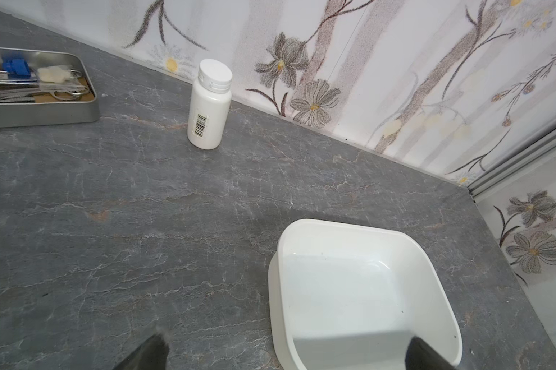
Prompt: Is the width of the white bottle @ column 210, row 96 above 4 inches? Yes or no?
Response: No

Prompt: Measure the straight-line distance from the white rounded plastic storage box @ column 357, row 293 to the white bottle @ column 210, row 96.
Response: 12.5 inches

